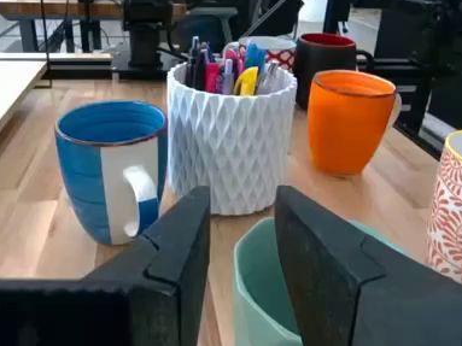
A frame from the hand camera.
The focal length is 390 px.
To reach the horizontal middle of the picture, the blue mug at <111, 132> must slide right.
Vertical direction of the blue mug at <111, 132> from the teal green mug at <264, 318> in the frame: up
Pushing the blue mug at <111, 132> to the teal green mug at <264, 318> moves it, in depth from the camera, closer
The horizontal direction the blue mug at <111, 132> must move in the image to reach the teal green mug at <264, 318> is right.
